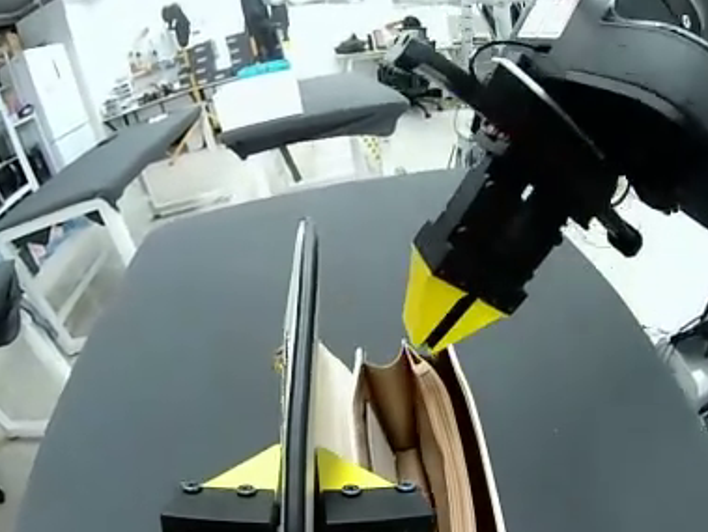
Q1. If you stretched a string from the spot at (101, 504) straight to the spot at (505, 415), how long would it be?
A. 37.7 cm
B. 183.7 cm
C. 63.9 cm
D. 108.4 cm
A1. A. 37.7 cm

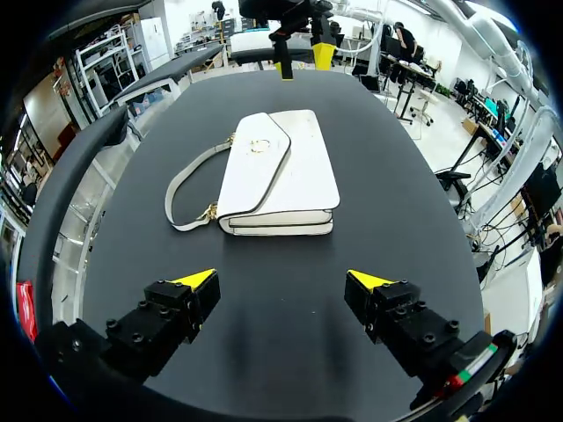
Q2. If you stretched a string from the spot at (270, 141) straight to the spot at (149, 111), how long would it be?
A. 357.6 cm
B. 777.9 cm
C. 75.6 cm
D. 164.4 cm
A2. A. 357.6 cm

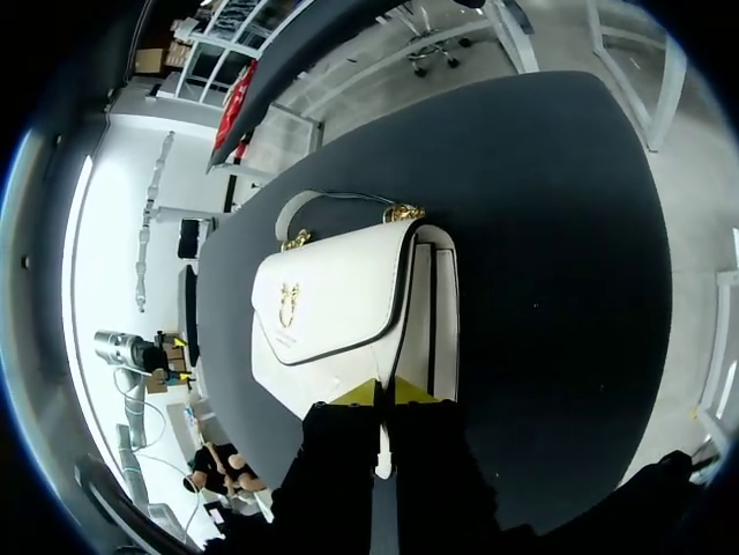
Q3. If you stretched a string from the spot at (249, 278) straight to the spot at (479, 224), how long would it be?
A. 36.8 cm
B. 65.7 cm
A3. A. 36.8 cm

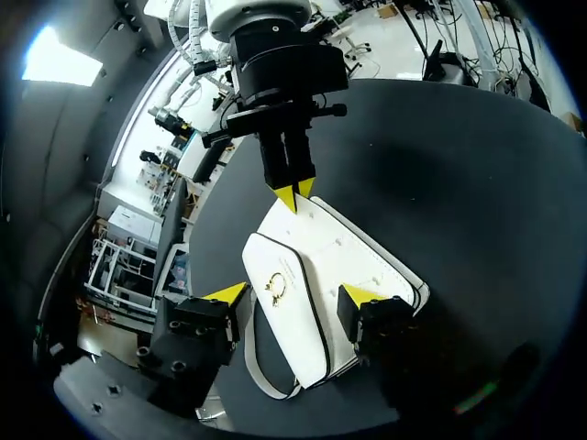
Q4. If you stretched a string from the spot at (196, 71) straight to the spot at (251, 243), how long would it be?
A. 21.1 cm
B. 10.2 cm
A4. A. 21.1 cm

